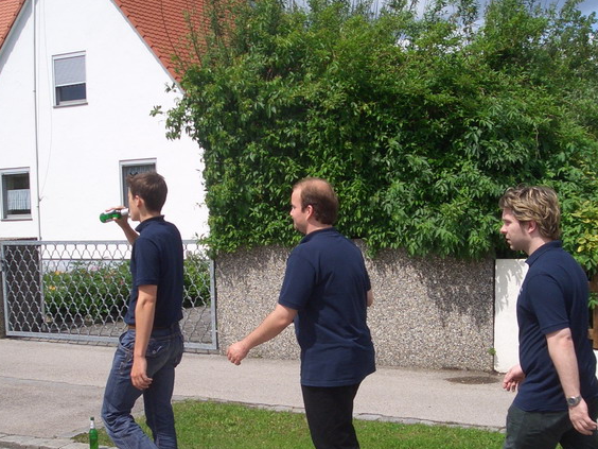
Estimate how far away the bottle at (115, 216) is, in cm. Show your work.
Opposite edges: (98, 217), (128, 212)
Real size ≈ 16.6 cm
Apparent size = sqrt((128 - 98)^2 + (217 - 212)^2) = 30 px
Focal length ≈ 880 px
Distance from the camera = focal length * real size / apparent size = 880 * 16.6 / 30 = 486.9 cm
